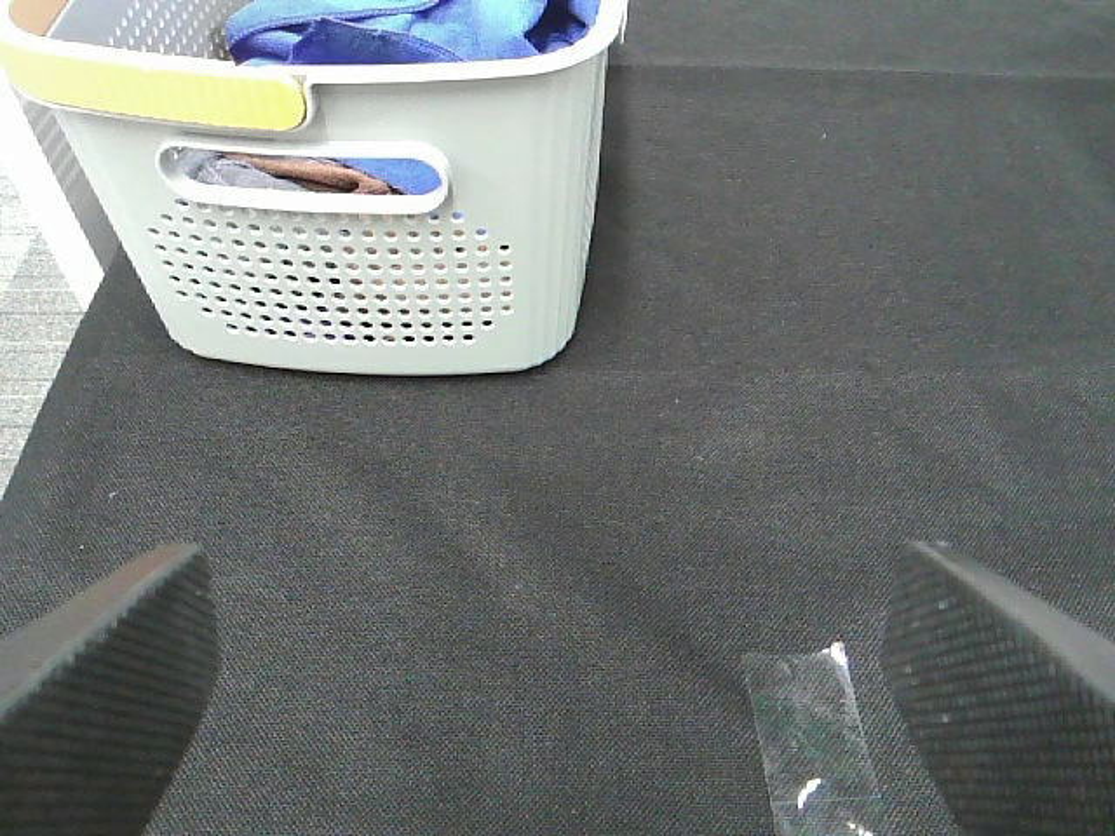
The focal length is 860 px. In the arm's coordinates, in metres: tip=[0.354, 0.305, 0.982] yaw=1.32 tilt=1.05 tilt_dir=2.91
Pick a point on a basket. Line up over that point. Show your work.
Basket: pixel (385, 263)
Spot straight below the gripper: below the image
Error right in the image ≈ -0.078 m
Error up in the image ≈ 0.245 m
Image right, in the arm's axes = (cos(yaw), sin(yaw)) = (cos(1.32), sin(1.32)) = (0.248, 0.969)
Image up, in the arm's axes = (-sin(yaw), cos(yaw)) = (-0.969, 0.248)
Move = error right × image right + error up × image up = -0.078 × (0.248, 0.969) + 0.245 × (-0.969, 0.248) = (-0.257, -0.015) m
Goal = tip + move = (0.354, 0.305) + (-0.257, -0.015) = (0.097, 0.290) m
Length of the move = √((-0.257)² + (-0.015)²) = 0.257 m
Already lined up (within 0.02 m)? 0.257 ≥ 0.02, so no
